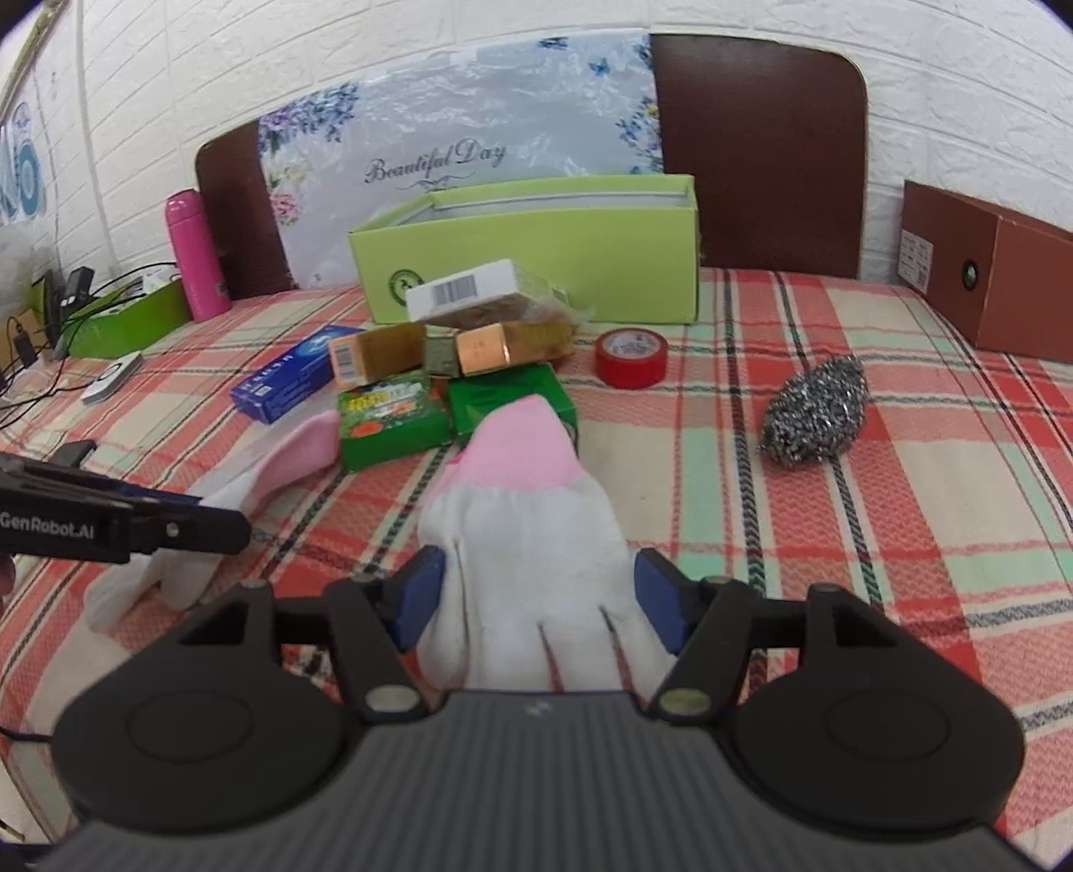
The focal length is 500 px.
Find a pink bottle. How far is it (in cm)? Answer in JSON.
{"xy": [184, 210], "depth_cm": 51.3}
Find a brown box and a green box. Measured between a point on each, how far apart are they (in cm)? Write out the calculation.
Brown box: pixel (508, 343), depth ≈ 26.0 cm
Green box: pixel (612, 240), depth ≈ 32.5 cm
Offset across the image ≈ 11.0 cm
Depth offset = 32.5 - 26.0 = 6.5 cm
Straight-line distance = √(offset across the image² + depth offset²) = √(11.0² + 6.5²) = 12.8 cm
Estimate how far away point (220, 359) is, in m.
0.430
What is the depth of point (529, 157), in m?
0.450
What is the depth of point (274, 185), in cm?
52.3
